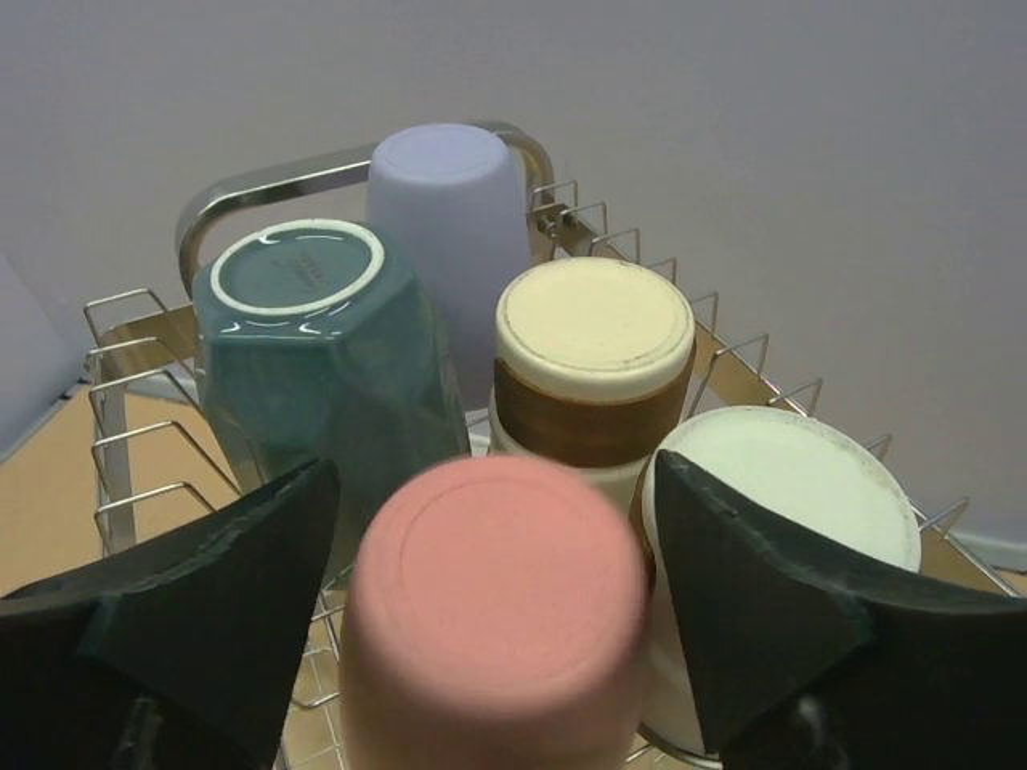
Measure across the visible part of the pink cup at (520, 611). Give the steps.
Real size ≈ 5.0 cm
Edge pixels: (345, 611), (642, 611)
Apparent size = 642 - 345 = 297 px
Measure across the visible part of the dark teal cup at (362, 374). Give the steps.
Real size ≈ 7.0 cm
Edge pixels: (222, 445), (441, 335)
Apparent size = √((441 - 222)² + (445 - 335)²) = 245 px
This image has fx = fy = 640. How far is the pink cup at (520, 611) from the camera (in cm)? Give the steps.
Depth = focal length × real size / apparent size = 640 × 5.0 / 297 = 10.8 cm
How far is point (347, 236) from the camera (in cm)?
17.9
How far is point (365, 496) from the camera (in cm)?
18.3
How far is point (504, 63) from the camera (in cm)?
42.2
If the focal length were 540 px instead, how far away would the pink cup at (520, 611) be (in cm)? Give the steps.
Depth = focal length × real size / apparent size = 540 × 5.0 / 297 = 9.1 cm
